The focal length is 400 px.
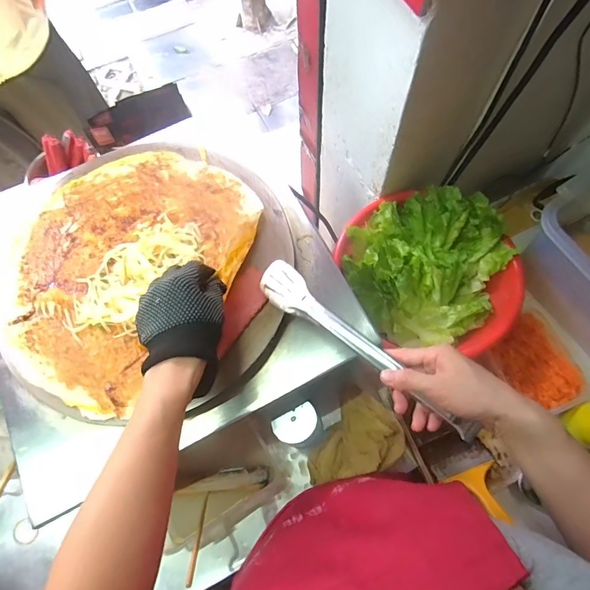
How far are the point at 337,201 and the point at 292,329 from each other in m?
0.479

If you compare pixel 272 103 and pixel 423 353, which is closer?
pixel 423 353

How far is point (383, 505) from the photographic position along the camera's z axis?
31.0 centimetres

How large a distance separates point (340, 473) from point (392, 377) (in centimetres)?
26.9

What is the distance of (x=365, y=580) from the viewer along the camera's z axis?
0.236 m

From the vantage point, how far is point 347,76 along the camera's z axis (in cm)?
60.0

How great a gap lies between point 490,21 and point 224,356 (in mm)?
505

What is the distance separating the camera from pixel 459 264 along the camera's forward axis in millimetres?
654

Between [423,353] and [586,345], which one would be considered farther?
[586,345]

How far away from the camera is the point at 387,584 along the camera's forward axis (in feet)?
0.752

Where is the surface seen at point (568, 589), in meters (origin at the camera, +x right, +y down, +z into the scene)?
(0.135, 0.145, 0.197)

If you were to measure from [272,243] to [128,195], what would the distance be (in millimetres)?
219

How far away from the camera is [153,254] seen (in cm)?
51.2

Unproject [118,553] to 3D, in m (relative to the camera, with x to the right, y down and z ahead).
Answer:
(-0.129, 0.189, 0.291)

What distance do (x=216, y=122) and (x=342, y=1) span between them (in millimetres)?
2323

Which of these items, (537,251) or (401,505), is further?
(537,251)

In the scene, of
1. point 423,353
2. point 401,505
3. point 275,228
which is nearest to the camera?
point 401,505

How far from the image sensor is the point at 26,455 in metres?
0.490

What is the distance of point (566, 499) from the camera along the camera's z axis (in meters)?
0.333

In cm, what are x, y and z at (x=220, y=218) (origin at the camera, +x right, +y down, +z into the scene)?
(-10.0, -10.2, 53.6)

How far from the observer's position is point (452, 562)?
0.224 m

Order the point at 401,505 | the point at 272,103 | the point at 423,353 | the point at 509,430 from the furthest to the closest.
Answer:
the point at 272,103 > the point at 423,353 > the point at 509,430 > the point at 401,505

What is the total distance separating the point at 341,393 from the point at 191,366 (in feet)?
1.165
